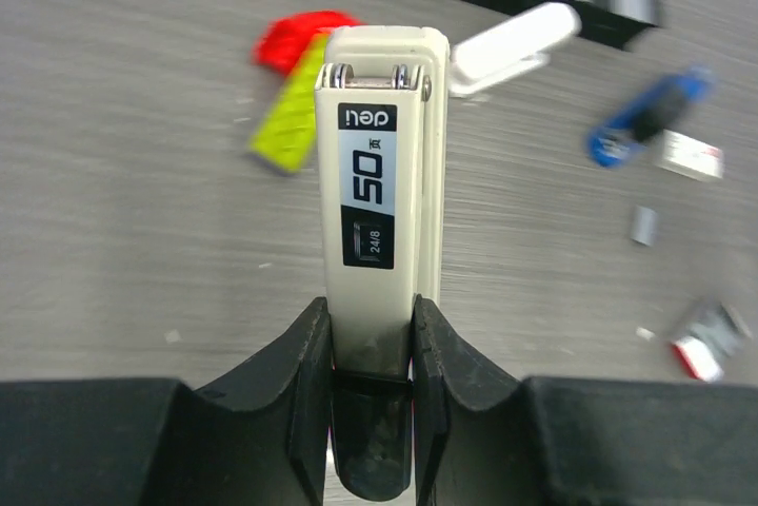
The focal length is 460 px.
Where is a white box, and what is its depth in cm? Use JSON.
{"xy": [691, 158], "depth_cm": 41.9}
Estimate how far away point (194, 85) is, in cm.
30.4
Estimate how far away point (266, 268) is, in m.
0.294
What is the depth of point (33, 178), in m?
0.263
